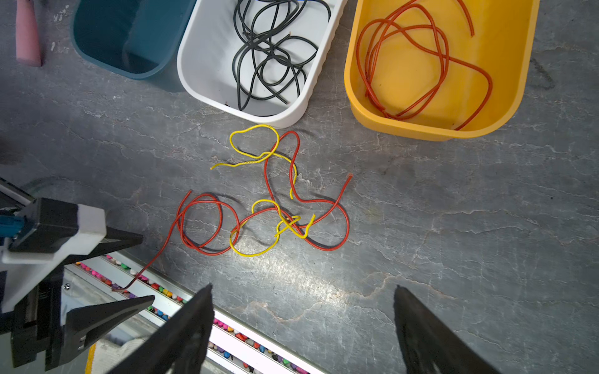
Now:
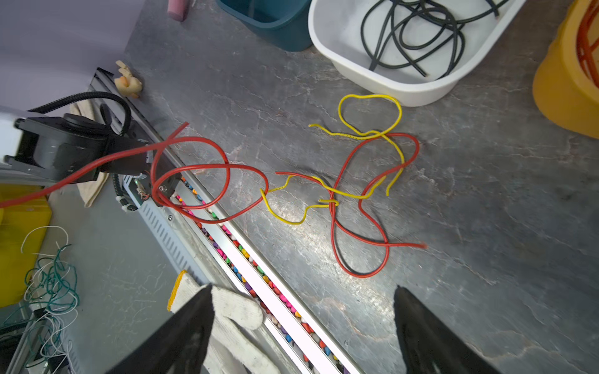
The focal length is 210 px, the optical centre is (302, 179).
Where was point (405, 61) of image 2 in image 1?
[270, 93]
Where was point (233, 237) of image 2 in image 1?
[151, 282]
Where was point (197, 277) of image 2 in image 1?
[116, 338]
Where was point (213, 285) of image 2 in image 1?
[137, 338]
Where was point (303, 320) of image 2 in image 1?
[236, 331]
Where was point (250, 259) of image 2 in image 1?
[174, 296]
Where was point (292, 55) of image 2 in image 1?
[176, 94]
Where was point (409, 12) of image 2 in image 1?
[265, 56]
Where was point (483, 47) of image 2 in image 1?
[304, 87]
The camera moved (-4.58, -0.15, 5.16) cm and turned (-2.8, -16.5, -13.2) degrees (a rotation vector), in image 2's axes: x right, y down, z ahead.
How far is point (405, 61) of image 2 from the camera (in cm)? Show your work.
Same point in image 1: (270, 93)
Lens distortion: small, but non-square pixels can throw off triangulation
Depth by eye ≈ 23.2 cm
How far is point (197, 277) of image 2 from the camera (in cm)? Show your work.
Same point in image 1: (116, 338)
Lens distortion: small, but non-square pixels can throw off triangulation
Depth by eye ≈ 33.1 cm
